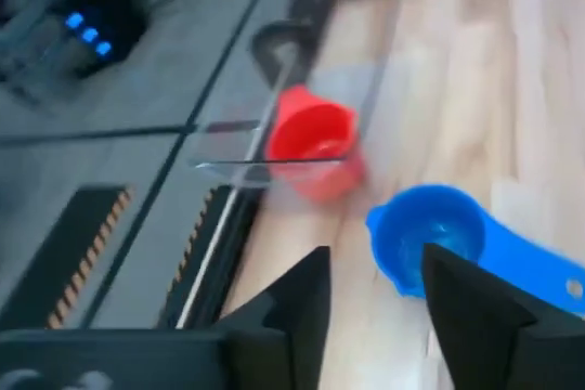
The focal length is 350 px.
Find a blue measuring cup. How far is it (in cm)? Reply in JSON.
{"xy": [431, 232], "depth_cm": 28.4}
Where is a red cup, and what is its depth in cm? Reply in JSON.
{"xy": [309, 139], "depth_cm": 34.5}
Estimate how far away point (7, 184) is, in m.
2.428
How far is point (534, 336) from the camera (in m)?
0.054
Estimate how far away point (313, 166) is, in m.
0.285
